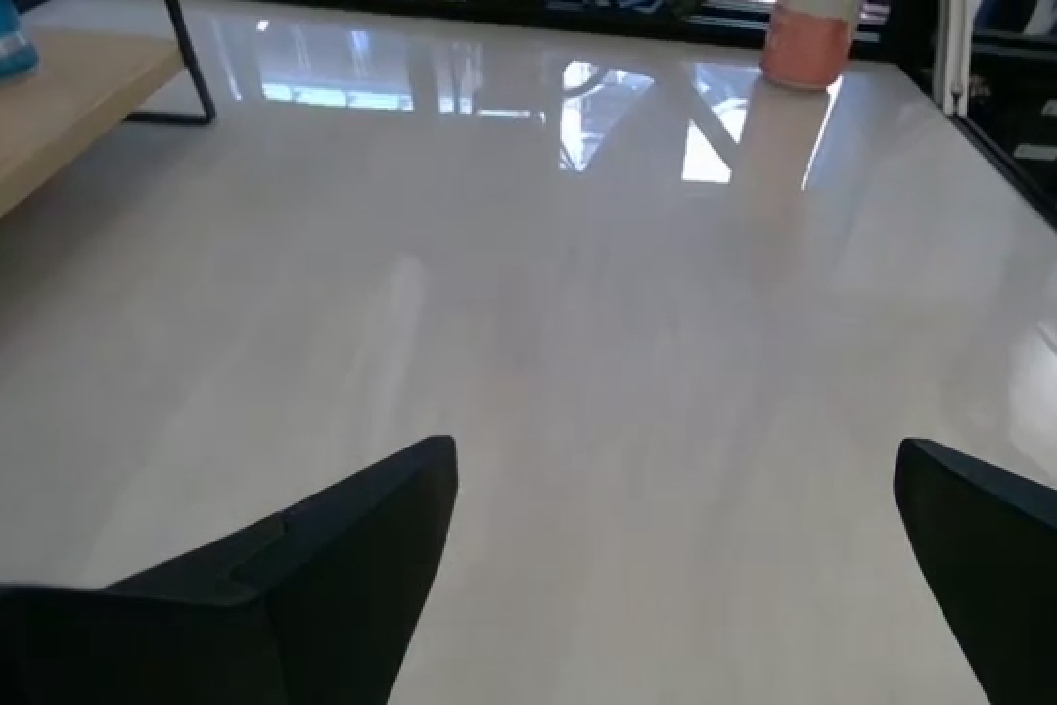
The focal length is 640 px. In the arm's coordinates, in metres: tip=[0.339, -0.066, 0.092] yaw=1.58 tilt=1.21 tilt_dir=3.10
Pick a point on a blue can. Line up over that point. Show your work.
Blue can: pixel (0, 57)
Spot straight below the gripper: (591, 692)
Error right in the image ≈ -0.277 m
Error up in the image ≈ 0.233 m
Image right, in the arm's axes = (cos(yaw), sin(yaw)) = (cos(1.58), sin(1.58)) = (-0.009, 1.000)
Image up, in the arm's axes = (-sin(yaw), cos(yaw)) = (-1.000, -0.009)
Move = error right * image right + error up * image up = -0.277 * (-0.009, 1.000) + 0.233 * (-1.000, -0.009) = (-0.231, -0.279) m
New position = tip + move = (0.339, -0.066) + (-0.231, -0.279) = (0.108, -0.345) m
Length of the move = sqrt((-0.231)^2 + (-0.279)^2) = 0.362 m
Lined up before moving (within 0.02 m)? 0.362 >= 0.02, so no
